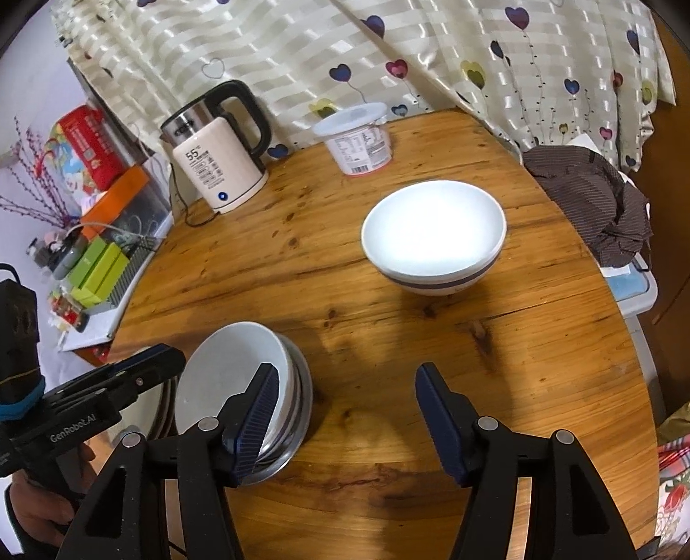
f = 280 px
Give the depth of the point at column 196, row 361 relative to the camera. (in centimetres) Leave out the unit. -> 19.6
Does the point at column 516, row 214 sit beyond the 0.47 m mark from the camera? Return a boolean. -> false
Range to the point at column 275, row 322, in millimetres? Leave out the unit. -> 280
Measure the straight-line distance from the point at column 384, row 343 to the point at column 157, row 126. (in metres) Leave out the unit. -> 0.730
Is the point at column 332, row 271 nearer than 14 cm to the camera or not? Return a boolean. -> false
